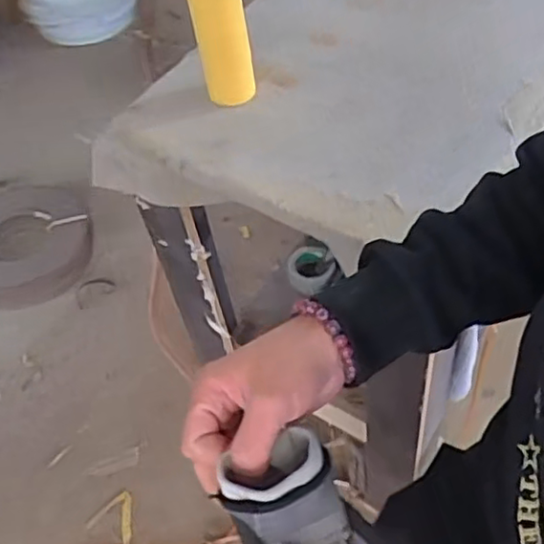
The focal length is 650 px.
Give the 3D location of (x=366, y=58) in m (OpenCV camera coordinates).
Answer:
(0.144, -0.323, 0.976)

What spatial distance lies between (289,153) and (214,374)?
1.593 feet

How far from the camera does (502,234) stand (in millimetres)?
479

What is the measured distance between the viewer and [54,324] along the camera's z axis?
186.4 centimetres

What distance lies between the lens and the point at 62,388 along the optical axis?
5.634 feet

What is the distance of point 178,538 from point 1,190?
1.374 m

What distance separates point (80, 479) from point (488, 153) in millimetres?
1248

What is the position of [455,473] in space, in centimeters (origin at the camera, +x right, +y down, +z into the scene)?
(16.8, 18.5, 58.9)

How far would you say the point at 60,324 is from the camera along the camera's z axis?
1.853 m

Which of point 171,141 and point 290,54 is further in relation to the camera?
point 290,54

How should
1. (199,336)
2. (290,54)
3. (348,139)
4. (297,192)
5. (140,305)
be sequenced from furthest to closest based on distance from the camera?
(140,305)
(199,336)
(290,54)
(348,139)
(297,192)

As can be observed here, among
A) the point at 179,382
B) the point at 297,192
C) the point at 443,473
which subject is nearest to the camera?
the point at 443,473

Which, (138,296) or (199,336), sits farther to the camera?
(138,296)

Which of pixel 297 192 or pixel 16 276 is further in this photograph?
pixel 16 276

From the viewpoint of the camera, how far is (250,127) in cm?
88.5

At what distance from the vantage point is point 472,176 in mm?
786

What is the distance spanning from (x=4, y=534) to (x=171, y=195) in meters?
1.032

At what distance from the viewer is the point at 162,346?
69.76 inches

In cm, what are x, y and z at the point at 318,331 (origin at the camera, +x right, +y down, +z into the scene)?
(3.1, 3.9, 42.8)

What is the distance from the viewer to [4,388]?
172.6 centimetres

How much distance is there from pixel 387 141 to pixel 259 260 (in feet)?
4.301

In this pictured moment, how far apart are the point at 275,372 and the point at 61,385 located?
143.2 cm

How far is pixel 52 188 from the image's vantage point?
2247 mm
